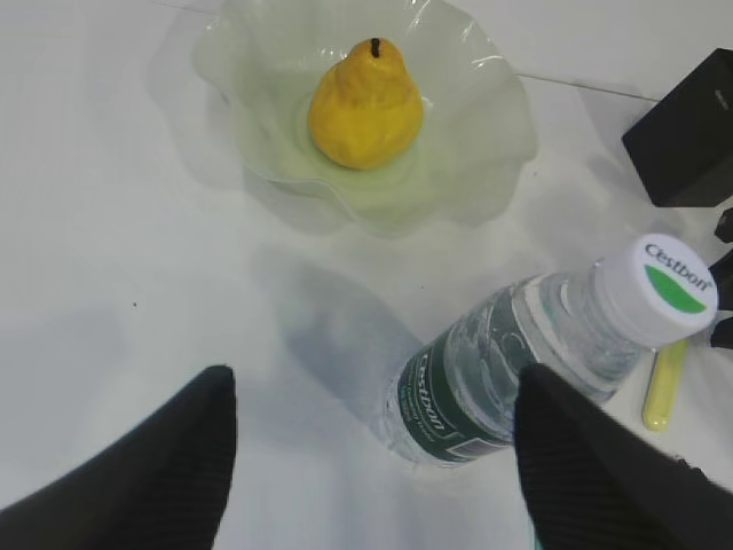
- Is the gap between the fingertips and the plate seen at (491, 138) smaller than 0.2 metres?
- No
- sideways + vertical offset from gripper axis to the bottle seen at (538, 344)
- 2.2 inches right, then 1.0 inches down
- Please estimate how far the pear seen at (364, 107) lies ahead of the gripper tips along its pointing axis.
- 9.3 inches
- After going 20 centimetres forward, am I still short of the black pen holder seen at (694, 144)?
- Yes
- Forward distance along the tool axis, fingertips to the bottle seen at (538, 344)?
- 2.9 inches
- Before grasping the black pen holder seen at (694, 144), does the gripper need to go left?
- No
